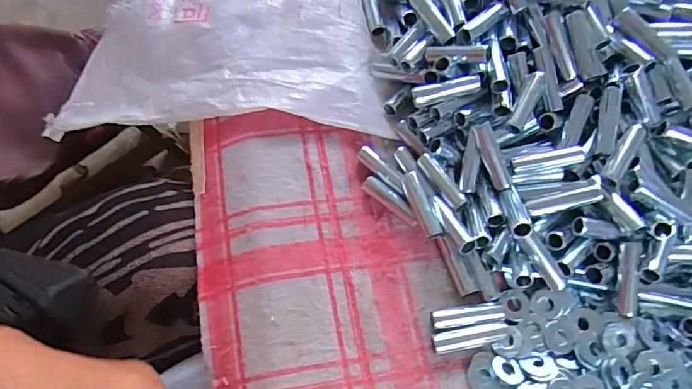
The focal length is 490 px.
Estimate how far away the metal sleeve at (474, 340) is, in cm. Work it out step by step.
Endpoints: (432, 344), (507, 329)
Physical size ~ 4.4 cm
Apparent size = sqrt((507 - 432)**2 + (344 - 329)**2) = 76 px
Depth = focal length * physical size / apparent size = 490 * 4.4 / 76 = 28.4 cm
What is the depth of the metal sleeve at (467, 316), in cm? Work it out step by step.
Endpoints: (431, 322), (503, 309)
Physical size ~ 4.3 cm
Apparent size = sqrt((503 - 431)**2 + (322 - 309)**2) = 73 px
Depth = focal length * physical size / apparent size = 490 * 4.3 / 73 = 28.9 cm
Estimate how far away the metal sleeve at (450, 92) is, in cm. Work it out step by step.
Endpoints: (413, 99), (481, 82)
Physical size ~ 4.5 cm
Apparent size = sqrt((481 - 413)**2 + (99 - 82)**2) = 70 px
Depth = focal length * physical size / apparent size = 490 * 4.5 / 70 = 31.5 cm
